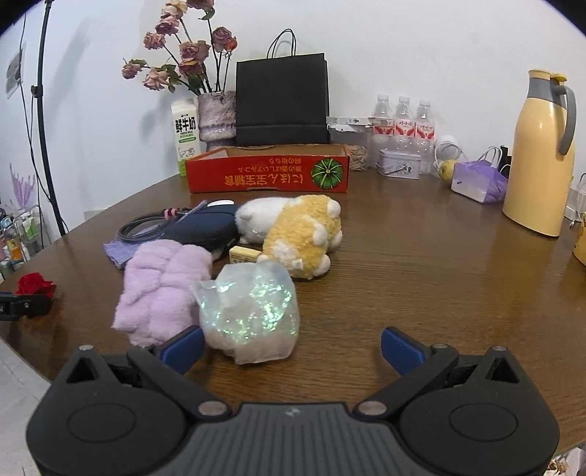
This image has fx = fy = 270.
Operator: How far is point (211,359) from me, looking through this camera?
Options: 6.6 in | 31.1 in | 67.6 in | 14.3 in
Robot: 6.6 in
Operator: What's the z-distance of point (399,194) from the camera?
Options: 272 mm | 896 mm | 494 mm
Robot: 494 mm
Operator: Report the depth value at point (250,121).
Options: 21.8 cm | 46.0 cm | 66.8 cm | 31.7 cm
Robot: 66.8 cm
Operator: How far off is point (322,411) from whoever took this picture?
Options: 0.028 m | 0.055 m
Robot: 0.055 m
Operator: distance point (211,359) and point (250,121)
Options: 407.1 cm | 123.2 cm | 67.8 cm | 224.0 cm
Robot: 67.8 cm
